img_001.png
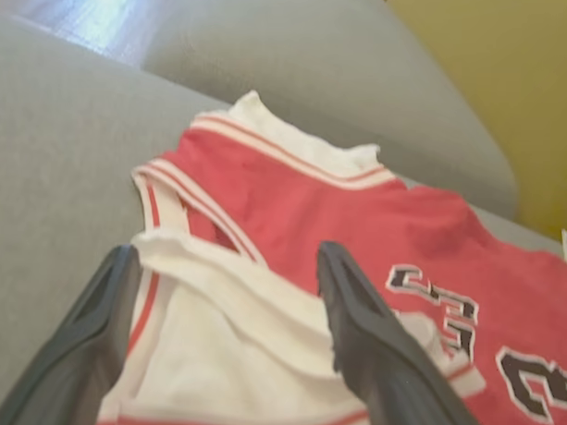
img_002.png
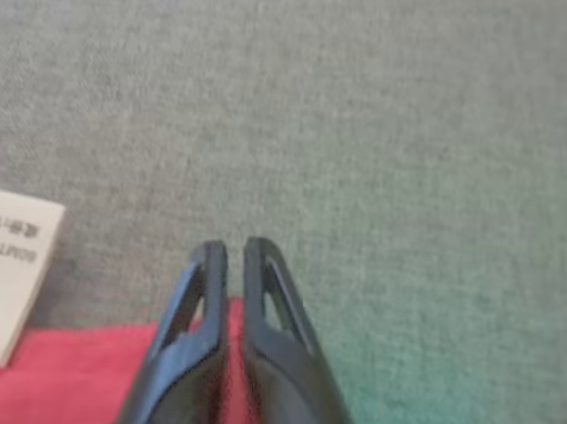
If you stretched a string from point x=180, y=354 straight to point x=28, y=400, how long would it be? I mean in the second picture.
0.037m
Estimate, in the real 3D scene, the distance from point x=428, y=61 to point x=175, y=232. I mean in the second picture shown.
0.076m
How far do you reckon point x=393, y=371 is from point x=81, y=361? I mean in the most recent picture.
0.057m
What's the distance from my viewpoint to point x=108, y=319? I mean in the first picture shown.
0.078m
